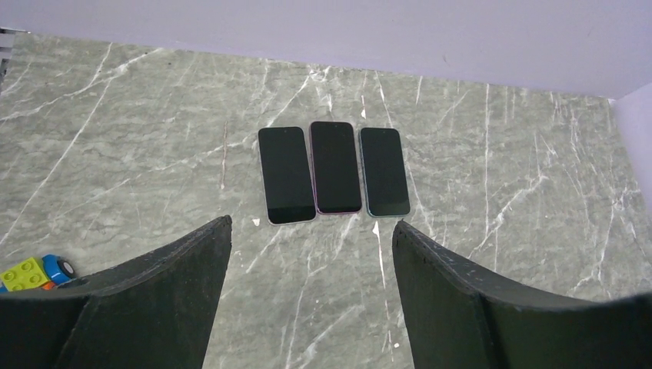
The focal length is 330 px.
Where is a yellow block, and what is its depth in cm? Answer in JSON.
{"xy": [23, 277], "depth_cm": 34.2}
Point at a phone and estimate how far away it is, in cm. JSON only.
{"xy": [336, 177], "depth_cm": 50.2}
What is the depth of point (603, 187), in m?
0.656
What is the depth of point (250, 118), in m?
0.502
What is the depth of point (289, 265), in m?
0.453
